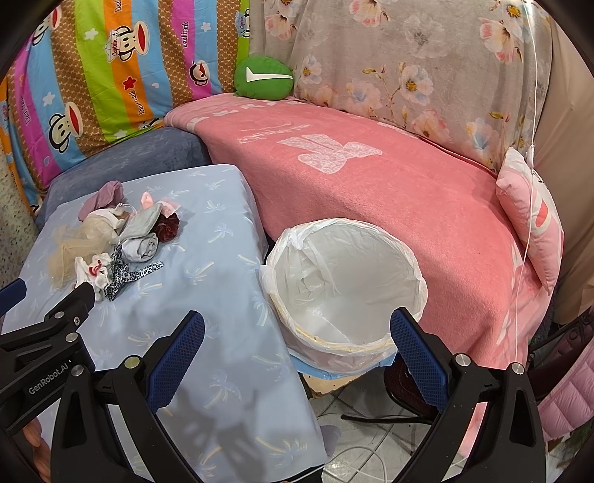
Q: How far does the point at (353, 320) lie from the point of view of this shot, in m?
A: 0.485m, roughly.
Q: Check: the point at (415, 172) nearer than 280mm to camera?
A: No
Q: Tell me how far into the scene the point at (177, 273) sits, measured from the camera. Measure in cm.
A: Around 31.7cm.
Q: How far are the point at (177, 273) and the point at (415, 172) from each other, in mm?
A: Estimated: 604mm.
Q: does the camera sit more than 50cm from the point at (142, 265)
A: No
